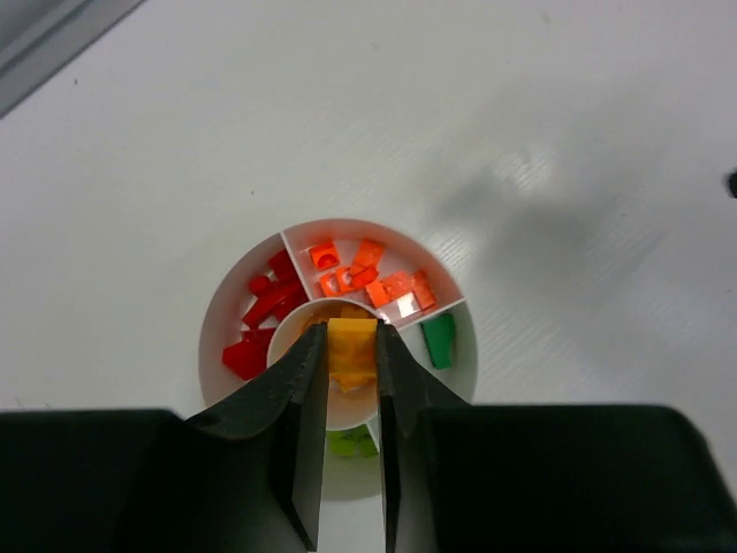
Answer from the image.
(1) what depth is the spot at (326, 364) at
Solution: About 13.8 centimetres.
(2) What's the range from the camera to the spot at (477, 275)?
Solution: About 32.9 centimetres.
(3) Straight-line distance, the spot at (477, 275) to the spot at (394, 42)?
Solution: About 18.8 centimetres.
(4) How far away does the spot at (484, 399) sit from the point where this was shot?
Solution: About 32.3 centimetres.
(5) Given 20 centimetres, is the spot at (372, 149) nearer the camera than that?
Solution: Nope.
